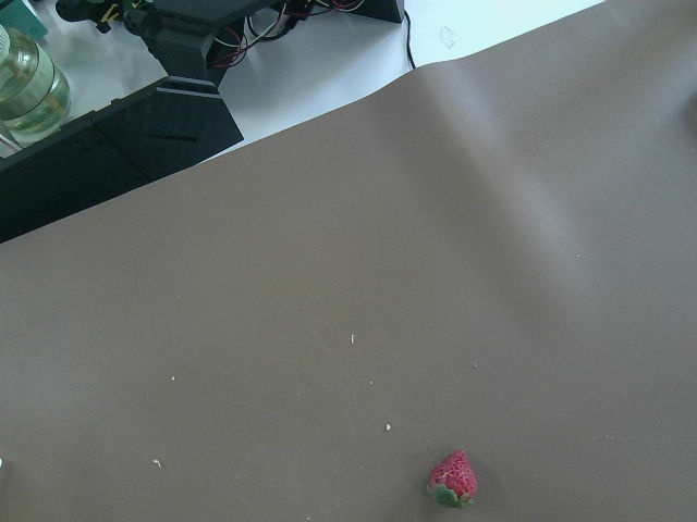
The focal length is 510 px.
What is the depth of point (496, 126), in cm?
44.1
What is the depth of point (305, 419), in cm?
38.2
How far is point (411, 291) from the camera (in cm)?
40.4
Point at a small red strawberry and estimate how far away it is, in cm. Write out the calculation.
Position in the image: (451, 486)
Endpoints: (428, 491), (473, 473)
Apparent size = sqrt((473 - 428)^2 + (491 - 473)^2) = 48 px
Actual size ≈ 3.3 cm
Depth = focal length * actual size / apparent size = 510 * 3.3 / 48 = 35.1 cm
